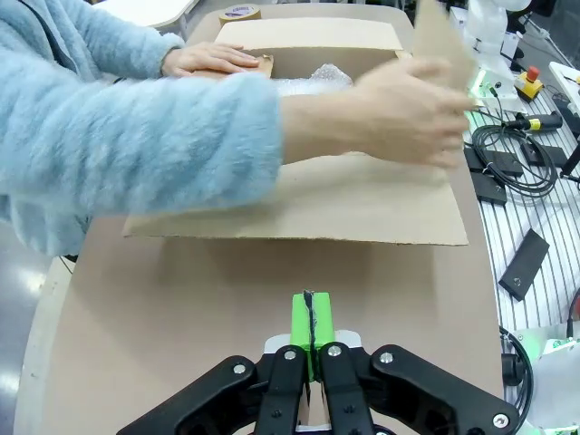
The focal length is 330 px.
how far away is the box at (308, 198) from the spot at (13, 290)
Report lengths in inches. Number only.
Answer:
77.5
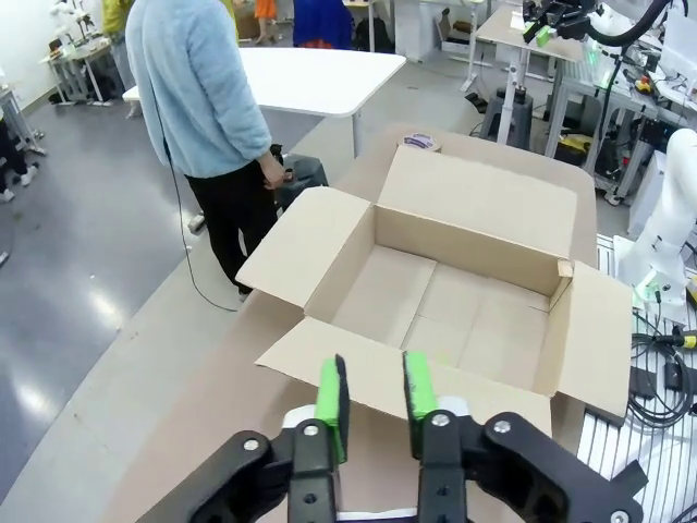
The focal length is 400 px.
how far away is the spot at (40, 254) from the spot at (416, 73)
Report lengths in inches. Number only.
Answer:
140.4
